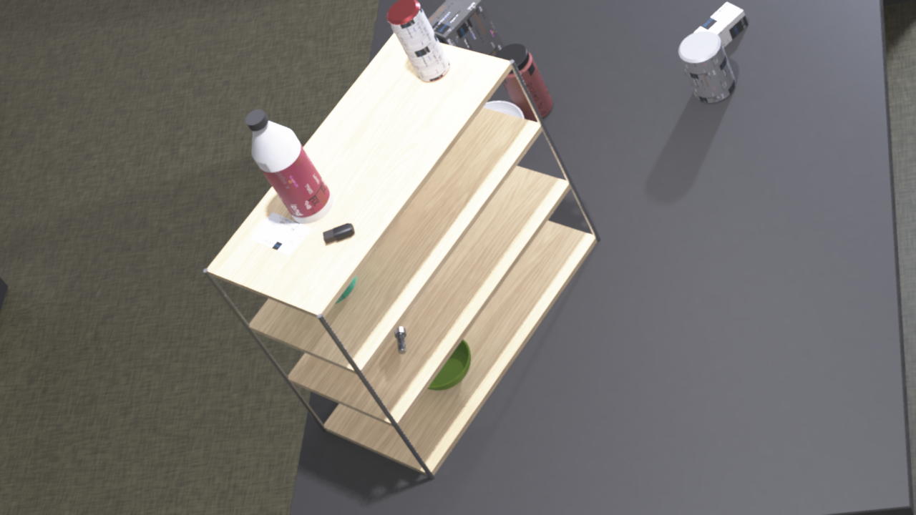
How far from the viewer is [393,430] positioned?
119.17 inches

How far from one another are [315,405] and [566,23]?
0.89 meters

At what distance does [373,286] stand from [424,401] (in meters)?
0.29

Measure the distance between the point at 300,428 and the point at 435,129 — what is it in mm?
1576

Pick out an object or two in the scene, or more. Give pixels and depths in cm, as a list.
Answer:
- can [418, 40]: 279.0 cm

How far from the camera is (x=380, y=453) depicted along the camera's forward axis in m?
3.01

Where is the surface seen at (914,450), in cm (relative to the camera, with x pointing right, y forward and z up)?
(88.4, 362.3, -37.3)

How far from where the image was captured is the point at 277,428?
4.25 metres

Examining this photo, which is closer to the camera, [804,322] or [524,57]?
[804,322]

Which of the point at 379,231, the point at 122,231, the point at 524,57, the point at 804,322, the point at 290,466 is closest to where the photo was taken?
the point at 379,231

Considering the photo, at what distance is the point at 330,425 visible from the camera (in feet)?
10.11

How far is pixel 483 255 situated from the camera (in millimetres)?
2995

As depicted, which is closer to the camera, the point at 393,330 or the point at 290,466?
the point at 393,330

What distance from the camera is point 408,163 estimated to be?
9.075 feet

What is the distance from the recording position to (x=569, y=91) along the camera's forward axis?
11.101 ft

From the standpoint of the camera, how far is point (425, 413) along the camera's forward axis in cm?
302.6

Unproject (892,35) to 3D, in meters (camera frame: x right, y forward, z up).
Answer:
(1.000, 4.314, 0.512)

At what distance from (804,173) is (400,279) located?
0.72m
